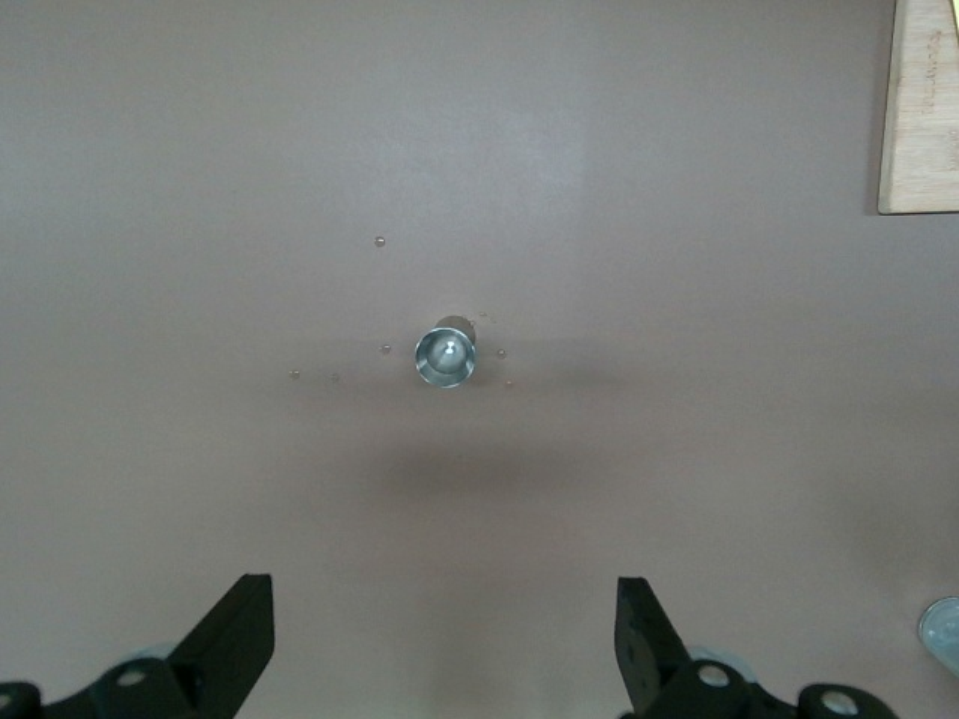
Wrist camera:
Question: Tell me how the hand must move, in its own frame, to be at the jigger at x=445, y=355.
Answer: Left by 2.1 centimetres, up by 4.4 centimetres, forward by 30.0 centimetres.

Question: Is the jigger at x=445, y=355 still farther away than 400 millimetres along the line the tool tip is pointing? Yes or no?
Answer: No.

